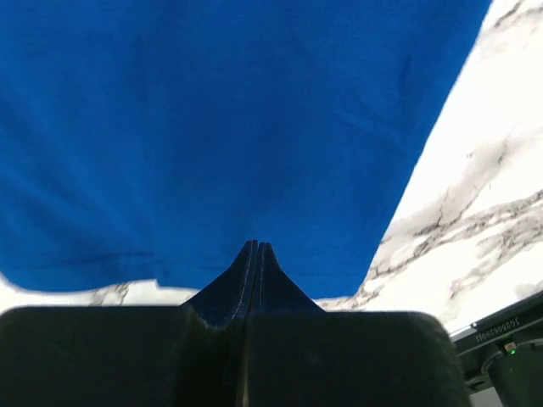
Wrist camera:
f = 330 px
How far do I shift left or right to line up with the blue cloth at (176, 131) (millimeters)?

Close to 36 millimeters left.

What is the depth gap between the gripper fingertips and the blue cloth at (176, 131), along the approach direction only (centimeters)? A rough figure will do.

It's 4 centimeters.

